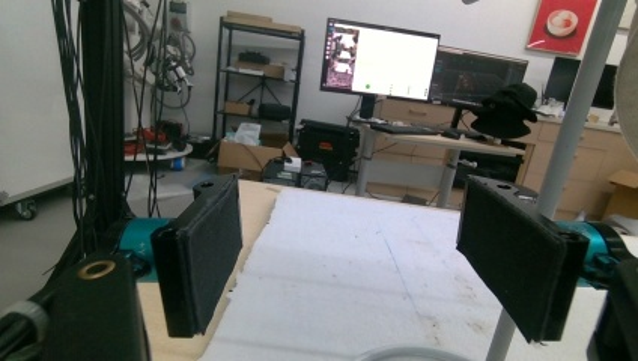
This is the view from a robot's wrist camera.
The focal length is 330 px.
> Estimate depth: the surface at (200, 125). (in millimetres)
3335 mm.
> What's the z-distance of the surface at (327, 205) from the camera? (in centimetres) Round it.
About 45 cm.
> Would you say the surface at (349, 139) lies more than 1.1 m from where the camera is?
yes
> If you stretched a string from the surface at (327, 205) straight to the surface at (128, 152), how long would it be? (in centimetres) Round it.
Roughly 249 cm in a straight line.
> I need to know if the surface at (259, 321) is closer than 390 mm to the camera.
yes
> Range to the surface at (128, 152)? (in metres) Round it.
It's roughly 2.46 m from the lens.
